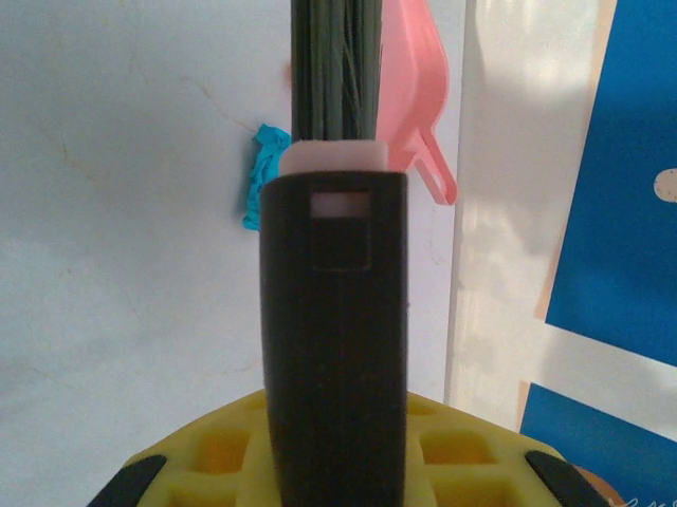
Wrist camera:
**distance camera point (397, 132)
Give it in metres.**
0.352 metres

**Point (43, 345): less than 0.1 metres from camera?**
no

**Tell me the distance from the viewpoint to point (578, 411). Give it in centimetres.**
62.6 centimetres

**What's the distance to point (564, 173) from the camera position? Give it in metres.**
0.474 metres

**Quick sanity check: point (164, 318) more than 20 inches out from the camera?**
no

